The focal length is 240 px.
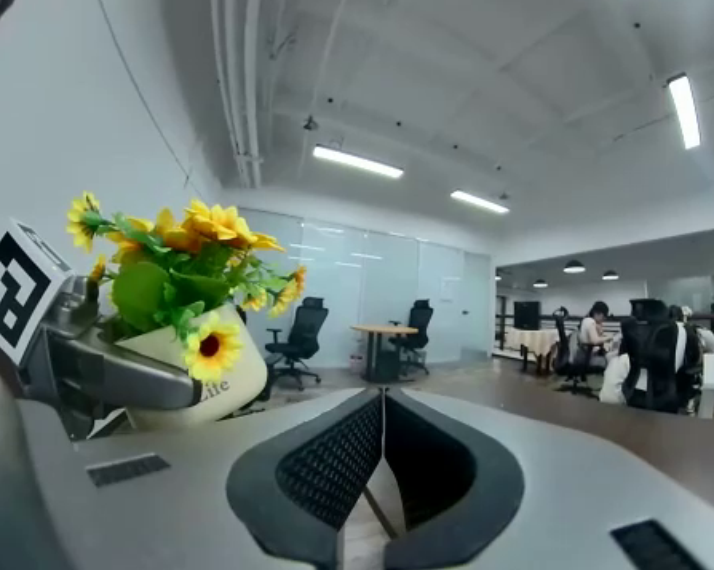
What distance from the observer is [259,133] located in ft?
9.96

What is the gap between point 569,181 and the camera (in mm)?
3492

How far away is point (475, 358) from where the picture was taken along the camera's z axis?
16.456 feet

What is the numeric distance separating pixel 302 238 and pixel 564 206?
16.589ft

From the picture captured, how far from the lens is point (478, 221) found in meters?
5.24

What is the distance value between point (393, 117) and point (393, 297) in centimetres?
310.2

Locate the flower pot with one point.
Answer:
(243, 372)

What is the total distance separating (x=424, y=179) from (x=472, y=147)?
3.966 feet

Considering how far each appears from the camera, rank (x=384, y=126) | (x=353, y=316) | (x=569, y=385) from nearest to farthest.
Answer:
(x=569, y=385)
(x=384, y=126)
(x=353, y=316)

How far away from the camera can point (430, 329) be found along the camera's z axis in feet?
15.51

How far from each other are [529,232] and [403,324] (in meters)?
3.48

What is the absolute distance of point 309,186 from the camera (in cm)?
405.0

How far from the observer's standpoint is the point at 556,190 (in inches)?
150.35

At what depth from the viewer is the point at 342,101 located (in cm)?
296.4

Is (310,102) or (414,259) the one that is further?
(414,259)

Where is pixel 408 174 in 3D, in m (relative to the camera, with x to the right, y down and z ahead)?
(0.976, -2.176, 4.402)

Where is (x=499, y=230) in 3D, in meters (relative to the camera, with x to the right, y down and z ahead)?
(3.501, -1.327, 5.259)

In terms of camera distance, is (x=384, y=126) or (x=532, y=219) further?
(x=532, y=219)
